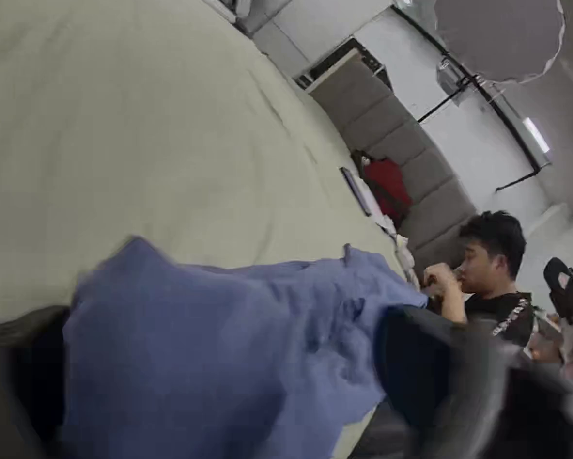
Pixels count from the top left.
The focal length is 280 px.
Operator: Tell me how far into the scene the spot at pixel (333, 32) sits, measured from the camera.
A) 4445 millimeters B) 8018 millimeters C) 14464 millimeters D) 2464 millimeters
Robot: D
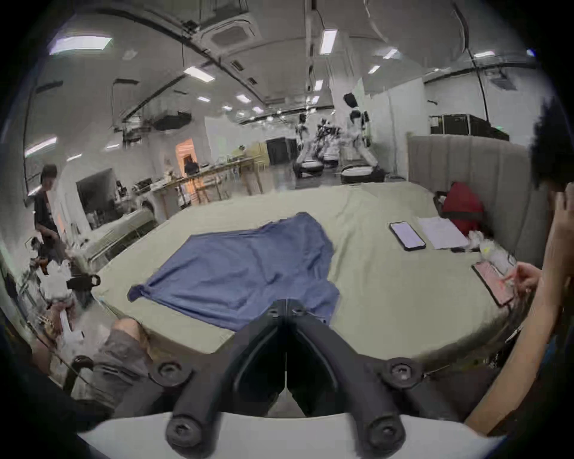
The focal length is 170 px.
Operator: Tell me how far into the scene the spot at pixel (355, 241) sits, measured from the camera.
A) 527 millimeters B) 325 millimeters
Robot: A
